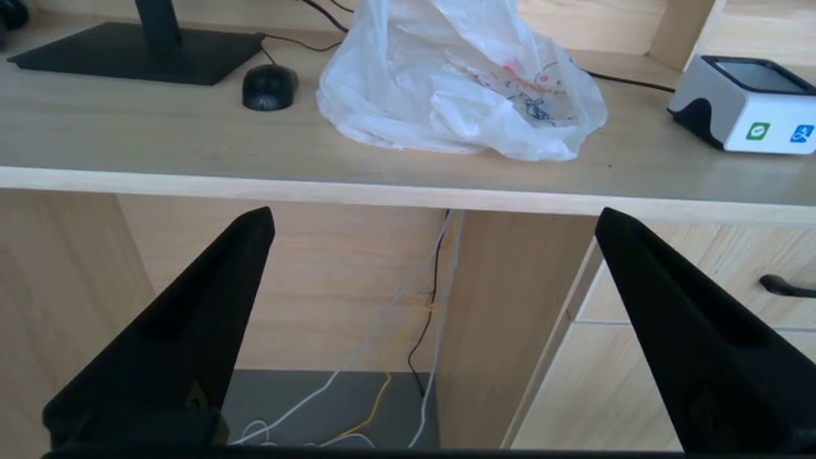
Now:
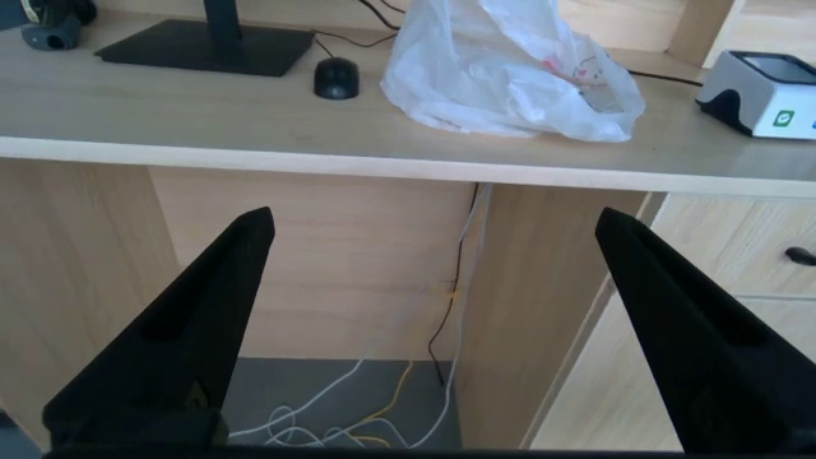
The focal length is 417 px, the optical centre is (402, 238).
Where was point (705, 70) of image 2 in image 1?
[683, 75]
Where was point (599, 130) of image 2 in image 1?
[539, 148]
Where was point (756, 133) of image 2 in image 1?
[728, 147]
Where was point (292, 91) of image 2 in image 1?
[220, 101]
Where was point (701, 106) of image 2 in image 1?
[674, 115]
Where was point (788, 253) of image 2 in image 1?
[762, 281]
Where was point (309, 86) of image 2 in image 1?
[238, 96]
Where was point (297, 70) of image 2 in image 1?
[233, 78]
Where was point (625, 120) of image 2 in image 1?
[574, 135]
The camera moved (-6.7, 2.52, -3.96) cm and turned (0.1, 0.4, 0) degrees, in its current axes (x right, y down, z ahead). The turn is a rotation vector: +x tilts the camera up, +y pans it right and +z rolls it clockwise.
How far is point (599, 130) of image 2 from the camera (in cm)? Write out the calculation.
Match in image 1: (539, 148)
Lens distortion: small
Without the rotation = (539, 148) rotated by (-0.1, -0.4, 0) degrees = (536, 149)
Disparity in x = 536 - 599 = -63 px
Pixels from centre = 536 - 402 = 134 px
Depth = (focal length * move right - pixels from centre * move ahead) / disparity = (417 * (-6.7) - 134 * (-3.96)) / (-63) = (-2793.9 - (-530.64)) / (-63) = -2263.26 / (-63) = 35.9 cm
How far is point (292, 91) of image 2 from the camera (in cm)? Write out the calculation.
Match in image 1: (220, 101)
Lens distortion: small
Without the rotation = (220, 101) rotated by (-0.1, -0.4, 0) degrees = (217, 101)
Disparity in x = 217 - 292 = -75 px
Pixels from centre = 217 - 402 = -185 px
Depth = (focal length * move right - pixels from centre * move ahead) / disparity = (417 * (-6.7) - (-185) * (-3.96)) / (-75) = (-2793.9 - 732.6) / (-75) = -3526.5 / (-75) = 47.0 cm
